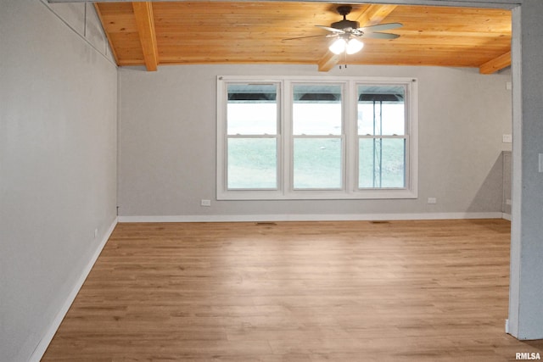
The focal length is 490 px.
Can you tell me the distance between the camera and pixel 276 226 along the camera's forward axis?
7.10 meters

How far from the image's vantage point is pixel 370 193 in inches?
303

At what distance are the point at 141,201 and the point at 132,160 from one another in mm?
617

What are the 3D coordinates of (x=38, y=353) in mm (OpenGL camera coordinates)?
(-1275, -943, -2709)

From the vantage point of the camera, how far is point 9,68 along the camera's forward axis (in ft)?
7.89

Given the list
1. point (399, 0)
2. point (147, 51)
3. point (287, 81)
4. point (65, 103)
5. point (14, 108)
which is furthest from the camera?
point (287, 81)

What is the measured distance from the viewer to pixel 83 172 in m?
4.45

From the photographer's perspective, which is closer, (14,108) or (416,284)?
(14,108)

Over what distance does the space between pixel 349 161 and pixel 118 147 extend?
137 inches

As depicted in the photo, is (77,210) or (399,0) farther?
(77,210)

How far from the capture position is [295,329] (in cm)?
318

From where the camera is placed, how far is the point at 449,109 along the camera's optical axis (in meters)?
7.73

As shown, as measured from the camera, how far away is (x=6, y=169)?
2.33m

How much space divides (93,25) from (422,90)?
4.92 metres

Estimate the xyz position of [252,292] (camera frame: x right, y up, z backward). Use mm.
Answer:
(-154, -896, -3990)

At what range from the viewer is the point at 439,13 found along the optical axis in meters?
5.63

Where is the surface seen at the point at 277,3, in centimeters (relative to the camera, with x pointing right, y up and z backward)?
(7, 190, -529)

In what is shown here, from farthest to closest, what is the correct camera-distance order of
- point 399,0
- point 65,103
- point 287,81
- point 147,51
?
1. point 287,81
2. point 147,51
3. point 65,103
4. point 399,0

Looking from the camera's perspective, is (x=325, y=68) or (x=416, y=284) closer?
(x=416, y=284)

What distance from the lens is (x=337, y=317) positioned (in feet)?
11.1

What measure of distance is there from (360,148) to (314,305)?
14.6ft

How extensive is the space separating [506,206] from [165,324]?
20.8 feet

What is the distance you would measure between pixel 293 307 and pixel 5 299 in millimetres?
1958
